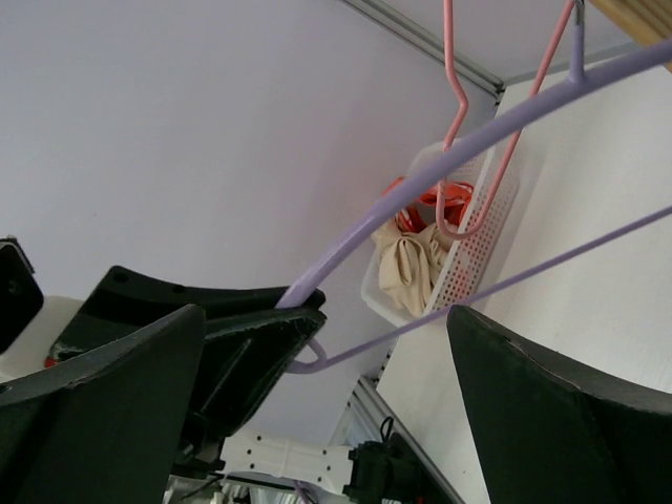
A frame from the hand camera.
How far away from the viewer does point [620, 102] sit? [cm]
approx. 58.9 cm
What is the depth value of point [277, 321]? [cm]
approx. 19.6 cm
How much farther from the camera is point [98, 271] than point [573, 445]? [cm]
approx. 68.8 cm
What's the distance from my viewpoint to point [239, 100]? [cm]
approx. 77.8 cm
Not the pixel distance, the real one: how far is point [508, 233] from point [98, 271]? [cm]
approx. 74.5 cm
